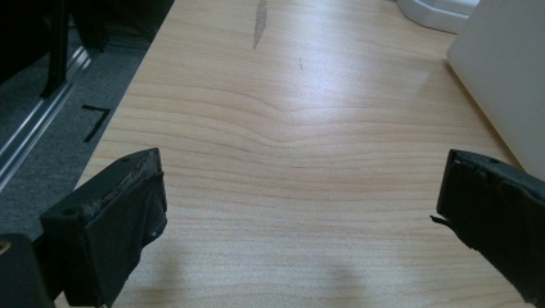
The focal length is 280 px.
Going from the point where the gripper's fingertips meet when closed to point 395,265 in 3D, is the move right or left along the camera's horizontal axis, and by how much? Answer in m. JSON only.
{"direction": "right", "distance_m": 0.051}

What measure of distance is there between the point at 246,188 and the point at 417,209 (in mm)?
99

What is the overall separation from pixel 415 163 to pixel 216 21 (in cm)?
21.0

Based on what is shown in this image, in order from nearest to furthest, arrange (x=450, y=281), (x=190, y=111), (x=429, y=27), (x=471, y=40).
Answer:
(x=450, y=281) < (x=190, y=111) < (x=471, y=40) < (x=429, y=27)

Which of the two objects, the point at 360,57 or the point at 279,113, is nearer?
the point at 279,113

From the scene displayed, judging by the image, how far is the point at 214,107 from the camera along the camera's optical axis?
0.607 feet

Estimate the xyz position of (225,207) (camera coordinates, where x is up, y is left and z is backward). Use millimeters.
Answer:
(-27, 24, -140)

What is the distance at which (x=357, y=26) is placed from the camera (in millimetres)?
309

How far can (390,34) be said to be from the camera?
311 millimetres

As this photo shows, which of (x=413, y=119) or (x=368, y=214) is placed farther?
(x=413, y=119)

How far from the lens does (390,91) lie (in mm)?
235

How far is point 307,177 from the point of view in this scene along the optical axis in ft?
0.529

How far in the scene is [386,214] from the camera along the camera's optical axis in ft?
0.506

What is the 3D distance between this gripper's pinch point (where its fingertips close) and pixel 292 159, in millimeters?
55

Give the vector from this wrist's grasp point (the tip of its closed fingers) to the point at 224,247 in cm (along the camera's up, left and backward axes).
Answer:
(-3.5, 3.2, -1.4)

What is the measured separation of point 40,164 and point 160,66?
1019 millimetres

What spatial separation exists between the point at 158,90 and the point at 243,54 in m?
0.080

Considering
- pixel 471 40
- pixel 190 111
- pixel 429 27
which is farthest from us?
pixel 429 27

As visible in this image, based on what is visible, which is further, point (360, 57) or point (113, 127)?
point (360, 57)

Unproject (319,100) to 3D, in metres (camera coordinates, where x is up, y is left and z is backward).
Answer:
(0.040, -0.035, -0.209)

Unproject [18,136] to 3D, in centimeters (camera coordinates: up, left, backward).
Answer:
(6.3, 90.5, -98.6)

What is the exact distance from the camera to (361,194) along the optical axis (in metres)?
0.160

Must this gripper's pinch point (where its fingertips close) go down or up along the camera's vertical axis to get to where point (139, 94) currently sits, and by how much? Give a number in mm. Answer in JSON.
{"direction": "up", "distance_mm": 46}

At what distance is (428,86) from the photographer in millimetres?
251

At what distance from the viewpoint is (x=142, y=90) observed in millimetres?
183

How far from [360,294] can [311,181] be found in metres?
0.062
